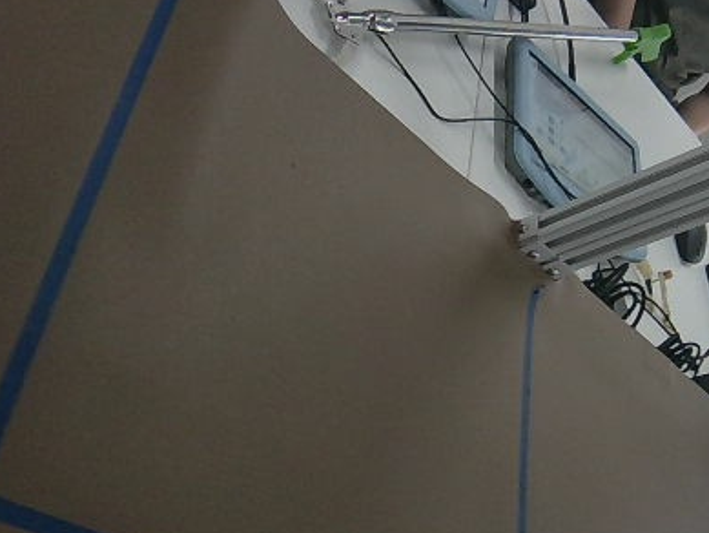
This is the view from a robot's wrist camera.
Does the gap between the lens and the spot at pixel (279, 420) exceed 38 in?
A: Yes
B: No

B

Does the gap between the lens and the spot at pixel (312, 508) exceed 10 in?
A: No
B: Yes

B

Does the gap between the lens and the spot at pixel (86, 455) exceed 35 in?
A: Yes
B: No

B

